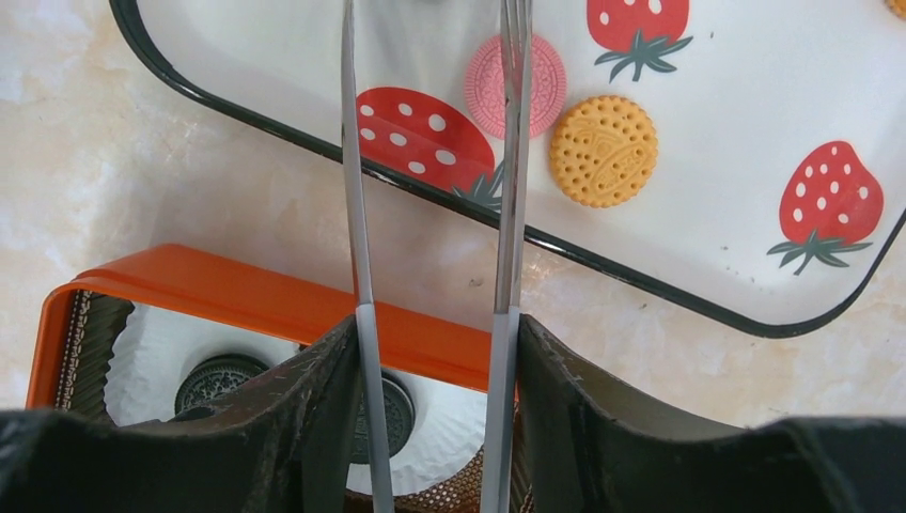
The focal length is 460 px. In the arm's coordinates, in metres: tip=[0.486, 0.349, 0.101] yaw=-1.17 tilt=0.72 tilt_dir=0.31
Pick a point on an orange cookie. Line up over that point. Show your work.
Orange cookie: at (602, 154)
Spot straight below the gripper: (432, 278)
Offset right in the picture: about 0.074 m
Offset up in the picture: about 0.058 m
Picture right, in the arm's axes = (cos(yaw), sin(yaw)) = (cos(-1.17), sin(-1.17)) = (0.390, -0.921)
Picture up, in the arm's axes = (-sin(yaw), cos(yaw)) = (0.921, 0.390)
Move = offset right * picture right + offset up * picture up = 0.074 * (0.390, -0.921) + 0.058 * (0.921, 0.390) = (0.082, -0.046) m
Target = tip + move = (0.486, 0.349) + (0.082, -0.046) = (0.568, 0.303) m
Length of the move = sqrt(0.082^2 + (-0.046)^2) = 0.094 m
Already lined up (within 0.02 m)? 0.094 >= 0.02, so no
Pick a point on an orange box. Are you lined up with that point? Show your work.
Orange box: at (177, 278)
Spot straight below the gripper: (432, 278)
Offset right in the picture: about -0.099 m
Offset up in the picture: about 0.008 m
Picture right, in the arm's axes = (cos(yaw), sin(yaw)) = (cos(-1.17), sin(-1.17)) = (0.390, -0.921)
Picture up, in the arm's axes = (-sin(yaw), cos(yaw)) = (0.921, 0.390)
Move = offset right * picture right + offset up * picture up = -0.099 * (0.390, -0.921) + 0.008 * (0.921, 0.390) = (-0.031, 0.094) m
Target = tip + move = (0.486, 0.349) + (-0.031, 0.094) = (0.455, 0.443) m
Length of the move = sqrt((-0.031)^2 + 0.094^2) = 0.099 m
Lined up (within 0.02 m)? 0.099 >= 0.02, so no
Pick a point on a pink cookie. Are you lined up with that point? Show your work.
Pink cookie: at (485, 66)
Spot straight below the gripper: (432, 278)
Offset right in the picture: about 0.023 m
Offset up in the picture: about 0.095 m
Picture right, in the arm's axes = (cos(yaw), sin(yaw)) = (cos(-1.17), sin(-1.17)) = (0.390, -0.921)
Picture up, in the arm's axes = (-sin(yaw), cos(yaw)) = (0.921, 0.390)
Move = offset right * picture right + offset up * picture up = 0.023 * (0.390, -0.921) + 0.095 * (0.921, 0.390) = (0.096, 0.016) m
Target = tip + move = (0.486, 0.349) + (0.096, 0.016) = (0.582, 0.365) m
Length of the move = sqrt(0.096^2 + 0.016^2) = 0.097 m
Lined up (within 0.02 m)? 0.097 >= 0.02, so no
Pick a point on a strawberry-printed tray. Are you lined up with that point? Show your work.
Strawberry-printed tray: at (753, 232)
Spot straight below the gripper: (432, 278)
Offset right in the picture: about 0.158 m
Offset up in the picture: about 0.022 m
Picture right, in the arm's axes = (cos(yaw), sin(yaw)) = (cos(-1.17), sin(-1.17)) = (0.390, -0.921)
Picture up, in the arm's axes = (-sin(yaw), cos(yaw)) = (0.921, 0.390)
Move = offset right * picture right + offset up * picture up = 0.158 * (0.390, -0.921) + 0.022 * (0.921, 0.390) = (0.082, -0.137) m
Target = tip + move = (0.486, 0.349) + (0.082, -0.137) = (0.568, 0.212) m
Length of the move = sqrt(0.082^2 + (-0.137)^2) = 0.160 m
Lined up (within 0.02 m)? 0.160 >= 0.02, so no
